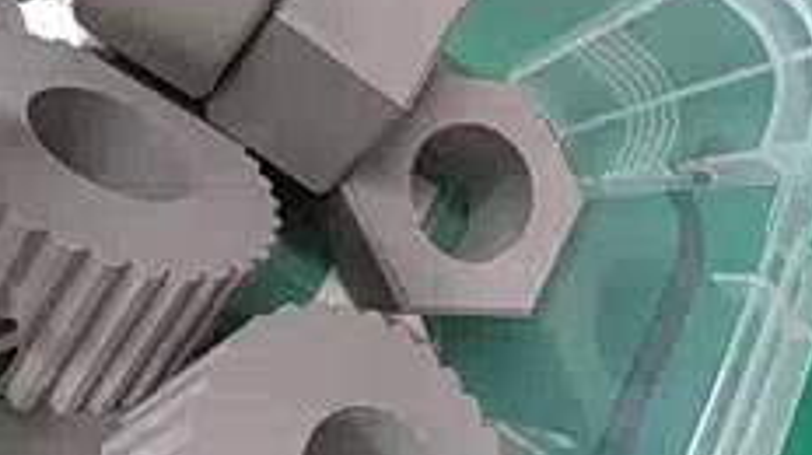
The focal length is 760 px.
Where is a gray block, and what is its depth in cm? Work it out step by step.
Location: (327, 82)
Edge pixels: (279, 4), (412, 100)
Size in the image = √((412 - 279)² + (100 - 4)²) = 164 px
Actual size ≈ 4.7 cm
Distance from the camera = focal length × actual size / size in the image = 760 × 4.7 / 164 = 21.8 cm
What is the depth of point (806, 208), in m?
0.207
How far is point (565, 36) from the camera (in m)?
0.288
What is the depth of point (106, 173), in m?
0.232
